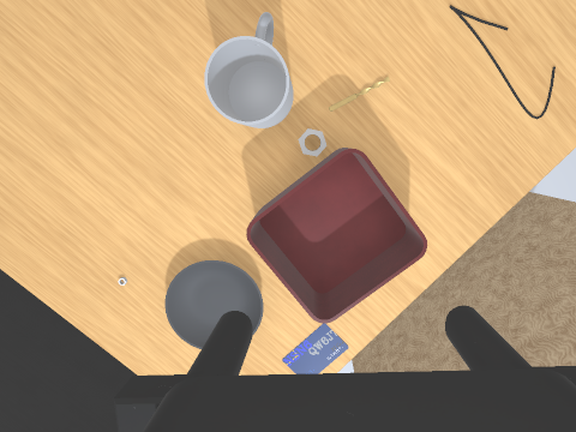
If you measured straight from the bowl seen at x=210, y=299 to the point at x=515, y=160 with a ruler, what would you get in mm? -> about 458 mm
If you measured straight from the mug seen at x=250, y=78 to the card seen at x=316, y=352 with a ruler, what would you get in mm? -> about 388 mm
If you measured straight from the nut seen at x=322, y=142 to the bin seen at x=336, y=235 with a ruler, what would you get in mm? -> about 128 mm
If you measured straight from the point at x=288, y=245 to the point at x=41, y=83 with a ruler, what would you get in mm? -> about 371 mm
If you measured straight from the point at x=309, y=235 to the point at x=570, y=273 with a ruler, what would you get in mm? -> about 658 mm
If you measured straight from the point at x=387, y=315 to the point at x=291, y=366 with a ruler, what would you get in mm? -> about 160 mm
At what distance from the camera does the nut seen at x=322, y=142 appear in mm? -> about 479 mm
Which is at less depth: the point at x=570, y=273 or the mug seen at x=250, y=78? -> the mug seen at x=250, y=78
